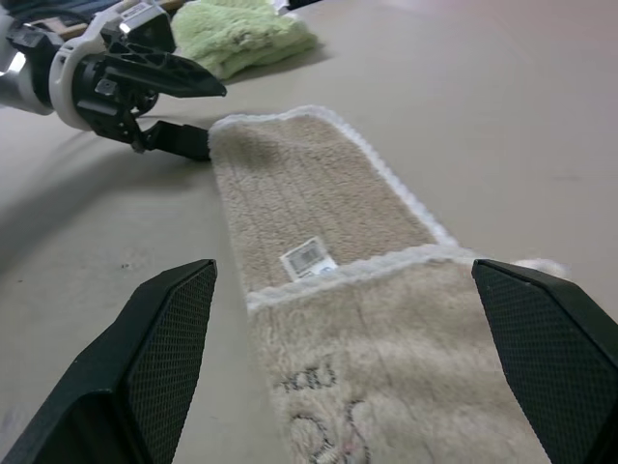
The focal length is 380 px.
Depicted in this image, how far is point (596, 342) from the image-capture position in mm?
61

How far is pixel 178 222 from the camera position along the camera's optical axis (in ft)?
0.822

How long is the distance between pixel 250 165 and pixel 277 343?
0.143 m

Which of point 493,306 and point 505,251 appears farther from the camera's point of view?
point 505,251

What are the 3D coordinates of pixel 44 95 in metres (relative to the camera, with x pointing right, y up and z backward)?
(-0.188, 0.101, -0.274)

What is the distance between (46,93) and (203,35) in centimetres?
20.2

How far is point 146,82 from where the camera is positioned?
24.4 centimetres

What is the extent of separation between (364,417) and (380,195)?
134mm

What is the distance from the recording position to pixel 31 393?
18.2 cm

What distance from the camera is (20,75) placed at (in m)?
0.263

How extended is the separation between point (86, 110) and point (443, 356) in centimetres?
27.2

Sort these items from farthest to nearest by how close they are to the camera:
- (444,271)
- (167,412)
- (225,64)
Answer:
(225,64) > (444,271) > (167,412)

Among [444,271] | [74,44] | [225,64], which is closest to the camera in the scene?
[444,271]

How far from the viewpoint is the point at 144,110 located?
298 mm

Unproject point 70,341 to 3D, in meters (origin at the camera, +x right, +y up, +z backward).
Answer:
(-0.122, -0.057, -0.198)

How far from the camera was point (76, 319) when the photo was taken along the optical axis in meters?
0.208

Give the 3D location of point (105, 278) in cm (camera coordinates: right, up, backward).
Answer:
(-11.8, -2.7, -22.7)

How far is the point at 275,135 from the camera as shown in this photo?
298 millimetres

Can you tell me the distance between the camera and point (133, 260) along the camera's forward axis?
234 mm

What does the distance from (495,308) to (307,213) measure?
0.144m

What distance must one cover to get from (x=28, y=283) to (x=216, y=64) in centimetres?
29.1

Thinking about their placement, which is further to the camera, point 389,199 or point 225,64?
point 225,64

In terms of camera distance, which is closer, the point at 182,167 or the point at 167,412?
the point at 167,412
